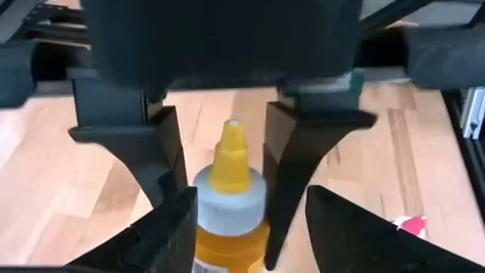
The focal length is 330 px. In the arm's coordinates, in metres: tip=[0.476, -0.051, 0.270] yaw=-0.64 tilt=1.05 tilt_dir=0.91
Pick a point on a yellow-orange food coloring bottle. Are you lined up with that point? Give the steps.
Yellow-orange food coloring bottle: at (225, 248)
Where the gripper would land if it went straight down: (256, 202)
Error right in the image ≈ -0.009 m
Error up in the image ≈ -0.006 m
Image right, in the arm's axes = (cos(yaw), sin(yaw)) = (cos(-0.64), sin(-0.64)) = (0.802, -0.597)
Image up, in the arm's axes = (-sin(yaw), cos(yaw)) = (0.597, 0.802)
Move = error right * image right + error up * image up = -0.009 * (0.802, -0.597) + (-0.006) * (0.597, 0.802) = (-0.011, 0.001) m
New position = tip + move = (0.476, -0.051) + (-0.011, 0.001) = (0.465, -0.050) m
Length of the move = sqrt((-0.011)^2 + 0.001^2) = 0.011 m
Lined up (within 0.02 m)? 0.011 < 0.02, so yes
